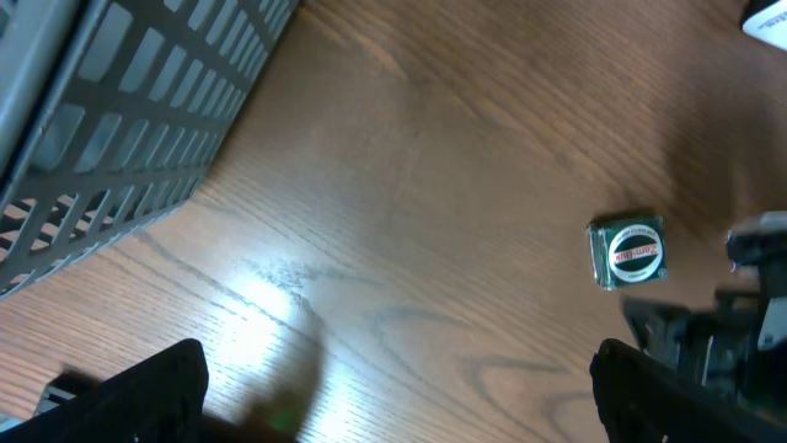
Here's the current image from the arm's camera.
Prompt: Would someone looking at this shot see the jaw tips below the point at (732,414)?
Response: No.

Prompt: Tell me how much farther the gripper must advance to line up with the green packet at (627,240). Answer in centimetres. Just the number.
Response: 26.3

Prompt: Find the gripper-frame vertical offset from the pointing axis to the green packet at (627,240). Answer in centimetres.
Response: 11.0 down

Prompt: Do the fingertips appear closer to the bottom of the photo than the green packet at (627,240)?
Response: Yes.

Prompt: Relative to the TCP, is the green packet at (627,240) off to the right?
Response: Yes.

